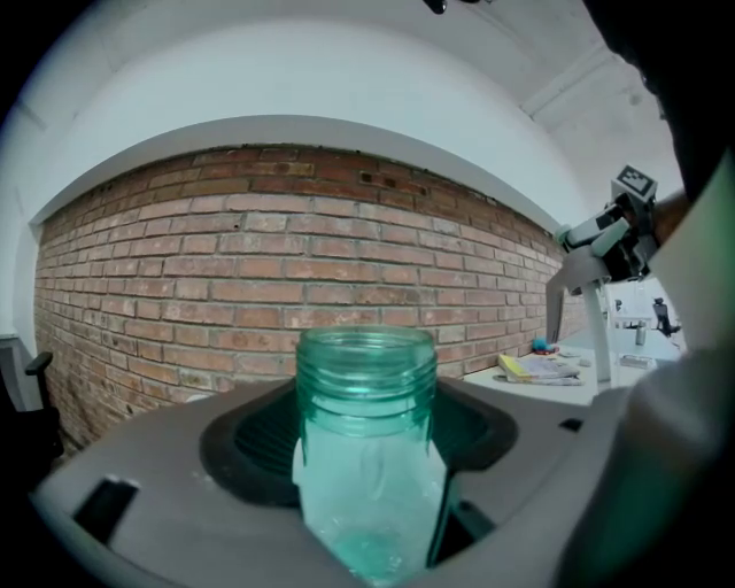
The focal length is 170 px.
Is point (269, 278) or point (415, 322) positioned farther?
point (415, 322)

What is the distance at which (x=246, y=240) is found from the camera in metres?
0.372

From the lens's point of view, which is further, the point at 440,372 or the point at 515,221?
the point at 515,221

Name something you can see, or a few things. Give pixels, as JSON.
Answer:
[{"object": "clear green spray bottle", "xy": [368, 385]}]

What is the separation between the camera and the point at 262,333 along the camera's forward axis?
1.219 feet

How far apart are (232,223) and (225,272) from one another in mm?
130

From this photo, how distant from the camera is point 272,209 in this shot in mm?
392

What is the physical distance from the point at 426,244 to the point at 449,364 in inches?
15.18

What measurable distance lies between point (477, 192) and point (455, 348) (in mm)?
626

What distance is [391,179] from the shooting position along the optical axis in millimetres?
483

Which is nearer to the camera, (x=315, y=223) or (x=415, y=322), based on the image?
(x=315, y=223)

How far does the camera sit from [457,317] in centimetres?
51.5

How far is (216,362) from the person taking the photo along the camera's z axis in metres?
0.334

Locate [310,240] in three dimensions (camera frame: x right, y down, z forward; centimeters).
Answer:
(-13.8, -13.5, 41.5)

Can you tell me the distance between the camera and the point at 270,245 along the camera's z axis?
388 mm

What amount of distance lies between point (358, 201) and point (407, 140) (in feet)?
0.697

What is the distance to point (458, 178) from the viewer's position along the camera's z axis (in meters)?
0.486

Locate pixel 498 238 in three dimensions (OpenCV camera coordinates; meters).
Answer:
(0.555, -0.234, 0.601)
